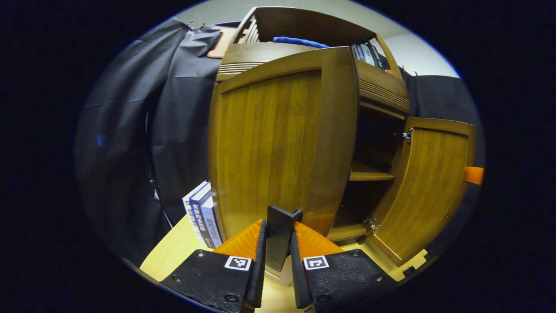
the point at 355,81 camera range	8 cm
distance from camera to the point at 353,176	33 cm
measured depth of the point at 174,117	46 cm
